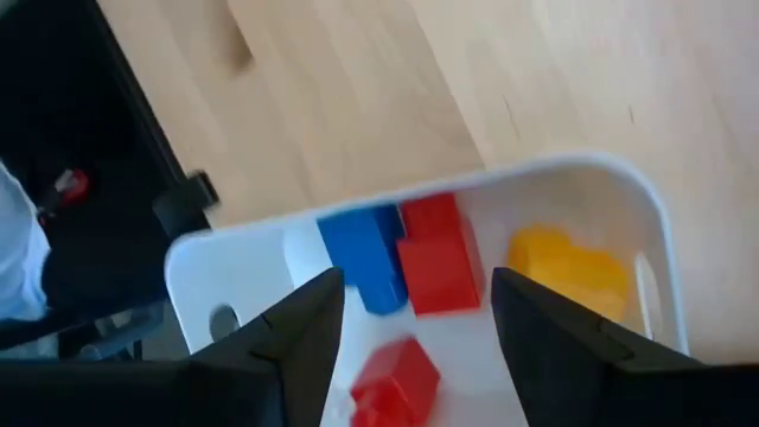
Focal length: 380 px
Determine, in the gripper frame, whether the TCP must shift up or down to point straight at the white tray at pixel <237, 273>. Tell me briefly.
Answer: It's down in the gripper's frame.
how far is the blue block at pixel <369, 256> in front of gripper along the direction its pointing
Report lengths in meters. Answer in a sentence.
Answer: In the pointing direction, the distance still to close between the jaws and the blue block at pixel <369, 256> is 0.073 meters.
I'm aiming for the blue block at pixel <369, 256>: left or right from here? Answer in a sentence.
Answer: To center on the blue block at pixel <369, 256>, the arm must translate left.
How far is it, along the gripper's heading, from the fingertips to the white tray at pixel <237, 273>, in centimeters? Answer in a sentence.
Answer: Only counting the approach direction, the white tray at pixel <237, 273> is forward of the fingertip plane by 9.0 centimeters.
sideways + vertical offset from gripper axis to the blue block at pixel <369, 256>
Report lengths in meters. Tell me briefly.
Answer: Shift 0.017 meters left and 0.029 meters down.
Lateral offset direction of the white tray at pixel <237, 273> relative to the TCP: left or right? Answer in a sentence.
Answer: To grasp the white tray at pixel <237, 273>, the jaws have to slide left.
